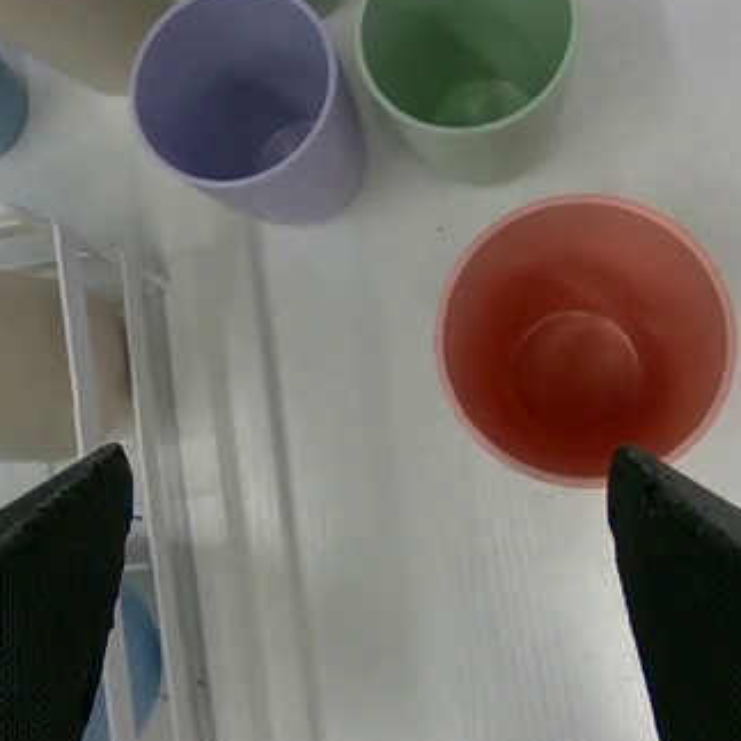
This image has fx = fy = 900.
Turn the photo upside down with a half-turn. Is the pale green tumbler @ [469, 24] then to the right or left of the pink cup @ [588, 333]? right
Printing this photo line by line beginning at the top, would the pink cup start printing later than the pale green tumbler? yes
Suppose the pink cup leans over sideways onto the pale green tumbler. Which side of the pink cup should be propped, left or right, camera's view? left
